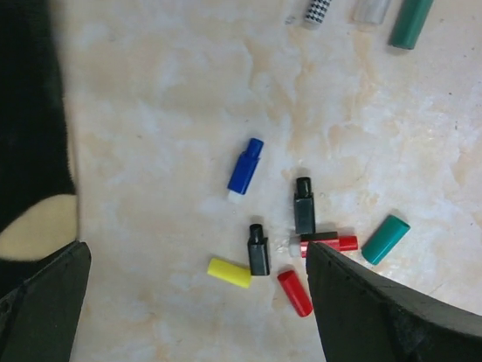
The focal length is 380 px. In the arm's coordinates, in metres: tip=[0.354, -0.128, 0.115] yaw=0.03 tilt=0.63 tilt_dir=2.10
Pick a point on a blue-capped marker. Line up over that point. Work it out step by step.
Blue-capped marker: pixel (248, 160)
Spot straight below the gripper: (245, 190)
Gap right in the image ≈ 0.001 m
Gap up in the image ≈ 0.019 m
Image right, in the arm's axes = (cos(yaw), sin(yaw)) = (cos(0.03), sin(0.03)) = (1.000, 0.030)
Image up, in the arm's axes = (-sin(yaw), cos(yaw)) = (-0.030, 1.000)
Move = gap right × image right + gap up × image up = 0.001 × (1.000, 0.030) + 0.019 × (-0.030, 1.000) = (0.000, 0.019) m
Target = tip + move = (0.354, -0.128) + (0.000, 0.019) = (0.354, -0.109) m
Distance to move = √(0.000² + 0.019²) = 0.019 m
Lined up before moving (within 0.02 m)? 0.019 < 0.02, so yes
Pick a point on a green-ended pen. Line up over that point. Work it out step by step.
Green-ended pen: pixel (412, 17)
Spot straight below the gripper: (245, 190)
Gap right in the image ≈ 0.078 m
Gap up in the image ≈ 0.096 m
Image right, in the arm's axes = (cos(yaw), sin(yaw)) = (cos(0.03), sin(0.03)) = (1.000, 0.030)
Image up, in the arm's axes = (-sin(yaw), cos(yaw)) = (-0.030, 1.000)
Move = gap right × image right + gap up × image up = 0.078 × (1.000, 0.030) + 0.096 × (-0.030, 1.000) = (0.075, 0.098) m
Target = tip + move = (0.354, -0.128) + (0.075, 0.098) = (0.429, -0.030) m
Distance to move = √(0.075² + 0.098²) = 0.123 m
Lined up before moving (within 0.02 m)? 0.123 ≥ 0.02, so no
